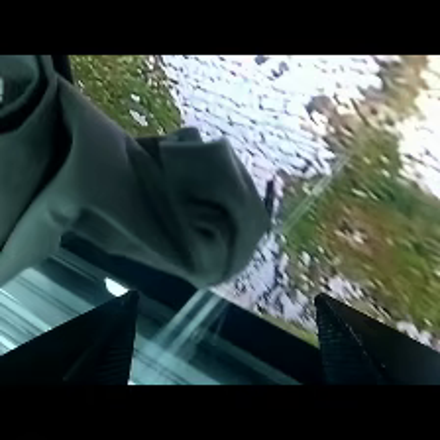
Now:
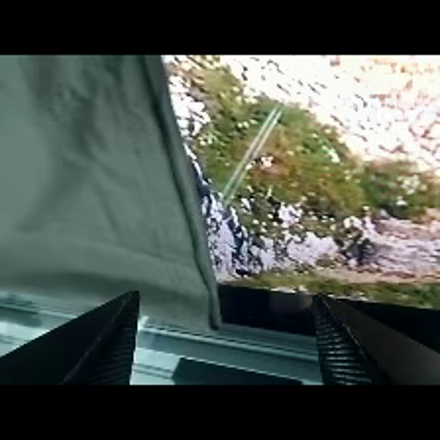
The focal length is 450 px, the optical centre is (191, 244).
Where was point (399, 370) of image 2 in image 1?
on the gripper
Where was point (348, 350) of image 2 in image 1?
on the gripper
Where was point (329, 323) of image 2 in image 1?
on the gripper
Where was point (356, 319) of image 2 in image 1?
on the gripper
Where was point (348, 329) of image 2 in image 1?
on the gripper
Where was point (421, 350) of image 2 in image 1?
on the gripper
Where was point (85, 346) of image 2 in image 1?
on the gripper
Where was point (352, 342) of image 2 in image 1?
on the gripper
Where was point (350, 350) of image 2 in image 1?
on the gripper
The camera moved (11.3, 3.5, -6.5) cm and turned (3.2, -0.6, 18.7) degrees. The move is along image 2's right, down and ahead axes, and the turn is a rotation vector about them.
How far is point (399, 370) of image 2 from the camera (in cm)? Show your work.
Match in image 1: it moves with the camera, so can't triangulate
Estimated depth ≈ 11.7 cm
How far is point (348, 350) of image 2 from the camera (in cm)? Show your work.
Match in image 1: it moves with the camera, so can't triangulate
Estimated depth ≈ 15.0 cm
